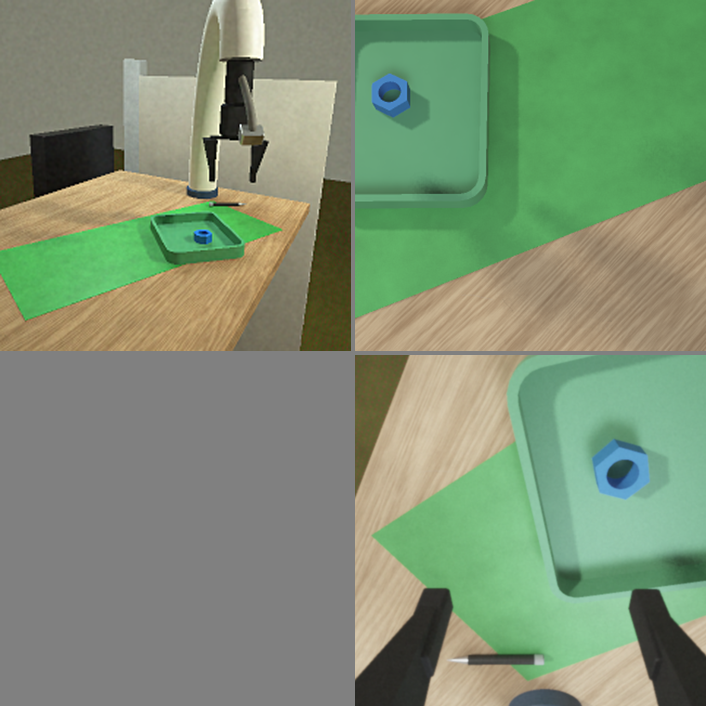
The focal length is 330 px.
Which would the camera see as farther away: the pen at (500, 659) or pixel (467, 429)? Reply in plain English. Looks like the pen at (500, 659).
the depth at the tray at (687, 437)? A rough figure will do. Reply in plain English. I'd estimate 22 centimetres.
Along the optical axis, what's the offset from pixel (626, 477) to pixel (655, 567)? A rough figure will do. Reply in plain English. By about 5 centimetres.
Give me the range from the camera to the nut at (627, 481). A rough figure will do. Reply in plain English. It's roughly 22 centimetres from the lens.
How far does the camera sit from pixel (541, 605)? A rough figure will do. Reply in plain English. 30 centimetres, roughly.
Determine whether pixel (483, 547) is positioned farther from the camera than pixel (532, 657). no
